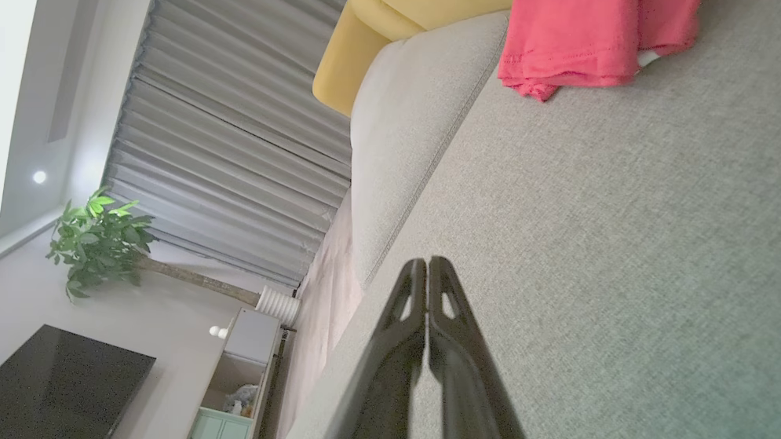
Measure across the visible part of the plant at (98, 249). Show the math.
True size: about 76.9 cm
Edges: (82, 298), (115, 200)
Size in the image = sqrt((115 - 82)^2 + (298 - 200)^2) = 103 px
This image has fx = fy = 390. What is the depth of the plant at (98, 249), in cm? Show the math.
Depth = focal length * true size / size in the image = 390 * 76.9 / 103 = 291.2 cm
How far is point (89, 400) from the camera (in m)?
2.136
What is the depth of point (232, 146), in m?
3.500
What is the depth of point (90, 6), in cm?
272.8
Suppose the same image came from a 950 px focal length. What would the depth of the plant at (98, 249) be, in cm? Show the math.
Depth = focal length * true size / size in the image = 950 * 76.9 / 103 = 709.3 cm
